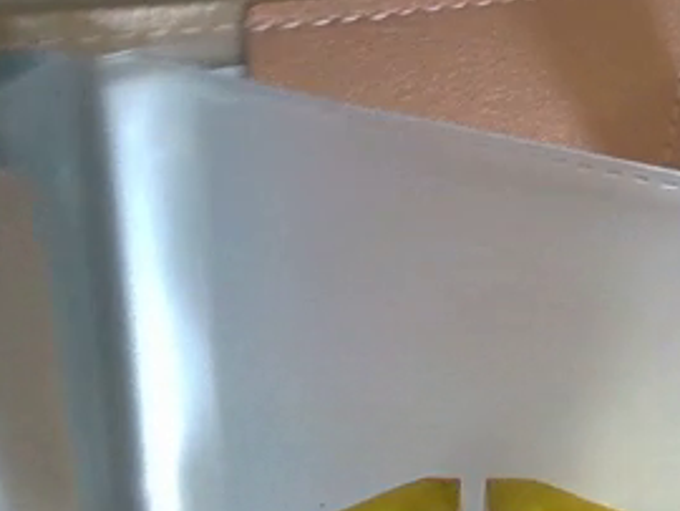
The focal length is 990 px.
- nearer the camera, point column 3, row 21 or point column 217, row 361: Point column 3, row 21.
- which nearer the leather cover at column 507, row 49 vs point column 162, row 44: Point column 162, row 44.
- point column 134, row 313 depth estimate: 10.4 cm.
